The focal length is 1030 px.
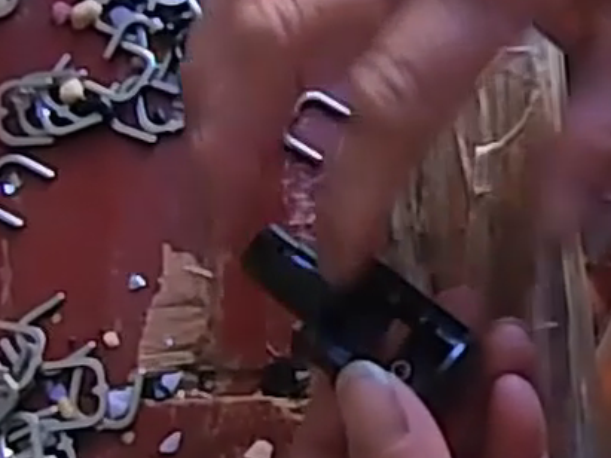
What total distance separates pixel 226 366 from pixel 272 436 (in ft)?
0.074

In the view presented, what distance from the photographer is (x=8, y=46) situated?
30.3 centimetres

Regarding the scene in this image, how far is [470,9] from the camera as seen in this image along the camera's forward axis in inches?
7.39

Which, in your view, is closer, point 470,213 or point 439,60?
point 439,60

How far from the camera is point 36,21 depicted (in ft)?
1.004

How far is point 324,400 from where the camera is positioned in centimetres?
22.6

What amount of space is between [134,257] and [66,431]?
50 millimetres

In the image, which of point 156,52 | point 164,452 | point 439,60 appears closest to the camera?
point 439,60

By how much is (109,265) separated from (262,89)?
0.105 m

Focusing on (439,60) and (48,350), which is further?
(48,350)

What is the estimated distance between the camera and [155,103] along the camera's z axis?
296 millimetres

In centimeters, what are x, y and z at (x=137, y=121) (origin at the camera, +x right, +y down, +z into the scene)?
(-4.7, -3.0, 29.4)

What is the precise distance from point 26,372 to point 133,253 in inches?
1.66

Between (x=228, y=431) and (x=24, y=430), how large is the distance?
0.052 metres

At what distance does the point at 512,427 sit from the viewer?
0.688ft

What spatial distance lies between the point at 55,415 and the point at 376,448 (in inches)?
4.24

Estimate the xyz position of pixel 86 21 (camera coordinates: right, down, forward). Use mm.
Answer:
(-63, -60, 304)

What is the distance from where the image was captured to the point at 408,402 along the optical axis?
0.642 ft

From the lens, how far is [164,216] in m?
0.287

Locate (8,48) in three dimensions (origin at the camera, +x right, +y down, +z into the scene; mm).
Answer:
(-86, -52, 303)

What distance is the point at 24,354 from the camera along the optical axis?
10.65 inches

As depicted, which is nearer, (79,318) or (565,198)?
(565,198)

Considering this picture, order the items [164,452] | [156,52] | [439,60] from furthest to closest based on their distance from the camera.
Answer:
[156,52]
[164,452]
[439,60]
